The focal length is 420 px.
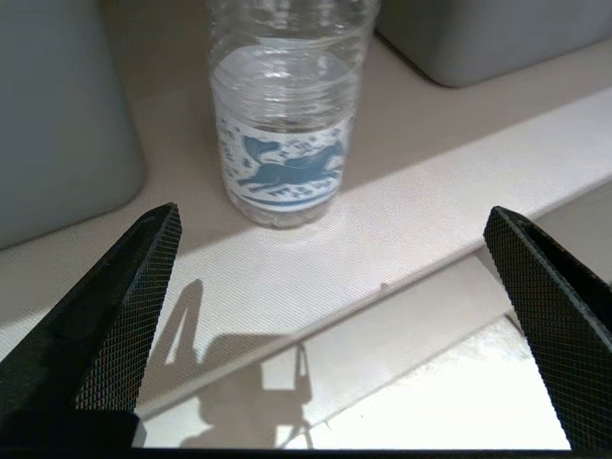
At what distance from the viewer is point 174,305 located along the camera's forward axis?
244 millimetres

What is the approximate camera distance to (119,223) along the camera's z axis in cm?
27.3

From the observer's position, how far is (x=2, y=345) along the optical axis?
0.723ft

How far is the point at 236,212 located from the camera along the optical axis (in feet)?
0.958
